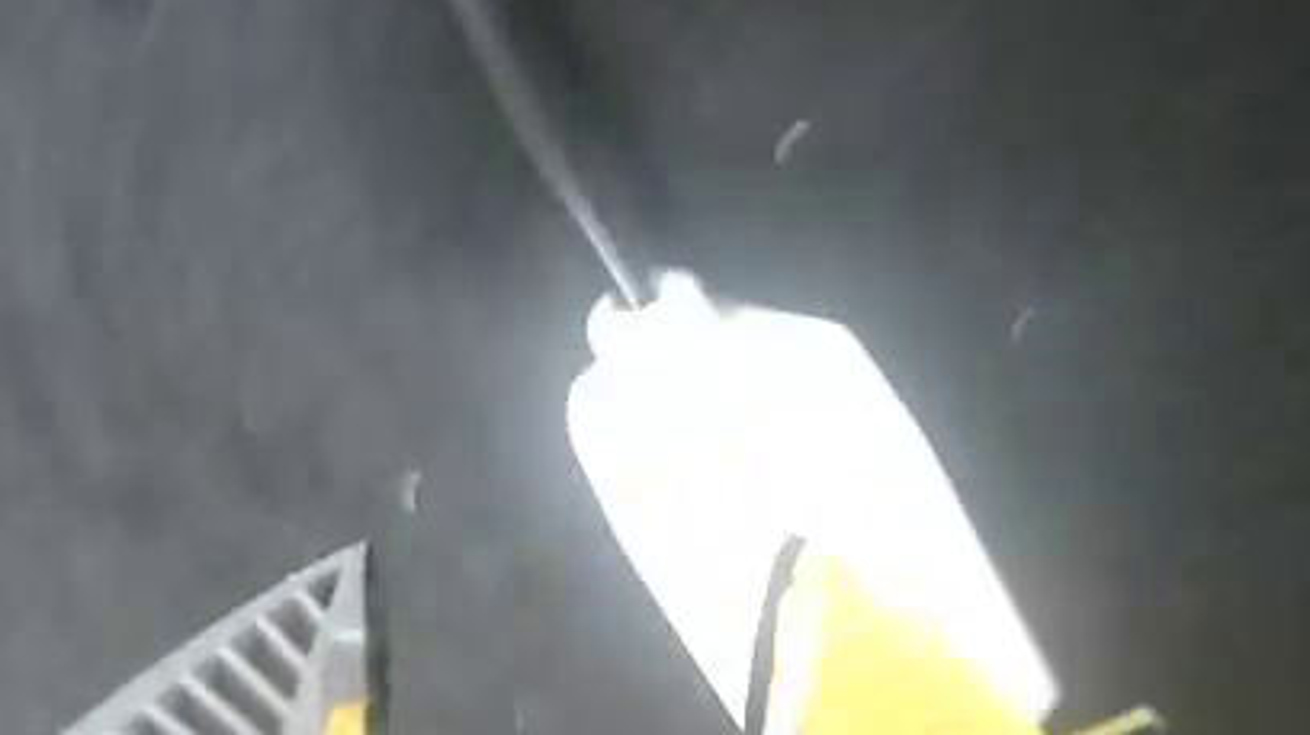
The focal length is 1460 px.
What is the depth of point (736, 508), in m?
0.156
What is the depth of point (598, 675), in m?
0.167
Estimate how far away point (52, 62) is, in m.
0.129
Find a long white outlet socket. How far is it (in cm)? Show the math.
Position in the image: (778, 479)
Endpoints: (655, 600), (933, 452)
Apparent size = sqrt((933 - 655)^2 + (600 - 452)^2) = 315 px
Physical size: about 3.4 cm
Depth = focal length * physical size / apparent size = 1460 * 3.4 / 315 = 15.8 cm
